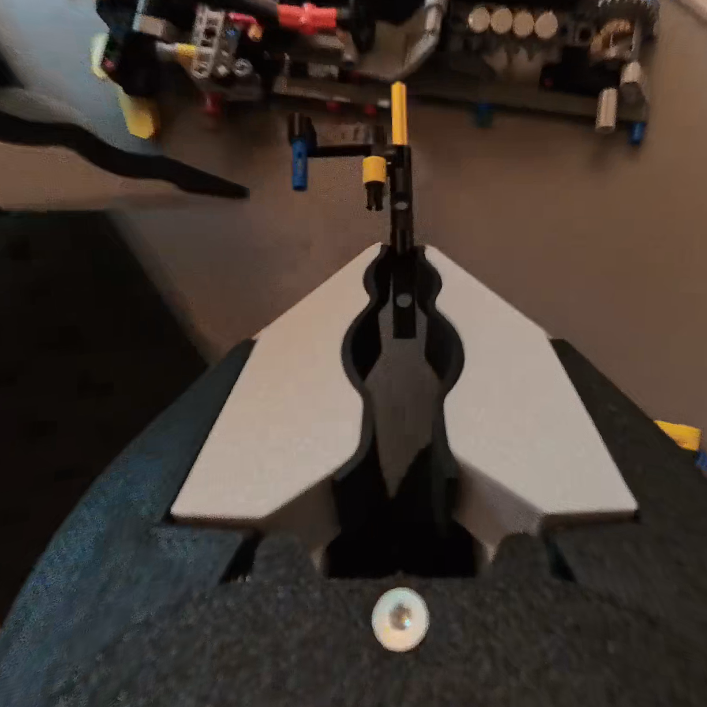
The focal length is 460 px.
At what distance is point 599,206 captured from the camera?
6.89 inches

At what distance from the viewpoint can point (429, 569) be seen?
0.179 m

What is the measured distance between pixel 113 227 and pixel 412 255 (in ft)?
0.452

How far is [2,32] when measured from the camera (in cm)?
22.3

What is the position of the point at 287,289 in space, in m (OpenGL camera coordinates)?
(-0.025, 0.029, -0.195)

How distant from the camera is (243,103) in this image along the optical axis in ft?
0.664

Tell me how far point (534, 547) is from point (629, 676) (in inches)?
0.62

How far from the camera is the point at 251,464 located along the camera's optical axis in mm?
76

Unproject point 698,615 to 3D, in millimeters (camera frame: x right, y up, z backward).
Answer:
(40, -29, -53)

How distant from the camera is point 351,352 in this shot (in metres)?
0.094

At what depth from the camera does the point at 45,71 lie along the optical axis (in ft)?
0.716

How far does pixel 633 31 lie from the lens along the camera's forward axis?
15.6cm

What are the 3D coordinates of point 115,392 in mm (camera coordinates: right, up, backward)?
(-83, -11, -183)

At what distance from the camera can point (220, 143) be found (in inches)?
7.99
